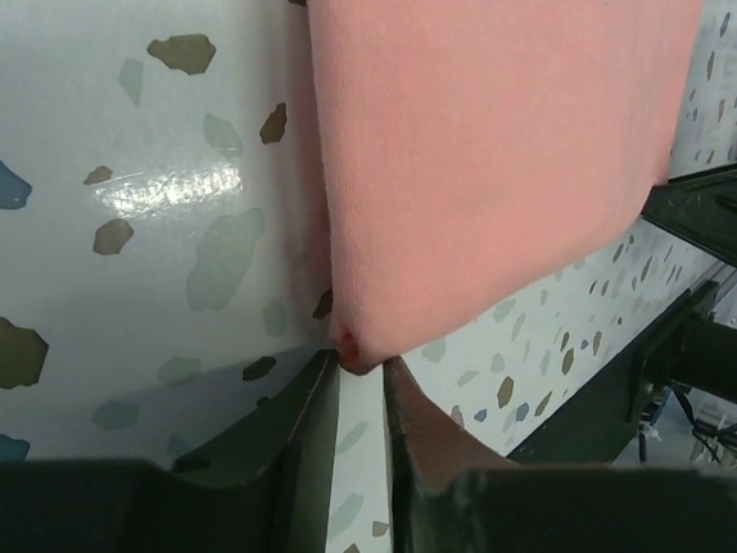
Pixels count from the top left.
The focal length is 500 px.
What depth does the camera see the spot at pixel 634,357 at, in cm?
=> 38.8 centimetres
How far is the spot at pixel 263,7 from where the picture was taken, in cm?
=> 10.8 centimetres
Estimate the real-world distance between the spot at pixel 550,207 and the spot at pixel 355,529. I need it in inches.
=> 5.6 inches
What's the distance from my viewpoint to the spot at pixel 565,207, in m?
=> 0.185 metres
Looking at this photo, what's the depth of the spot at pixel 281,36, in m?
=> 0.113 metres
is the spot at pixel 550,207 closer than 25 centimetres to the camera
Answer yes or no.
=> Yes
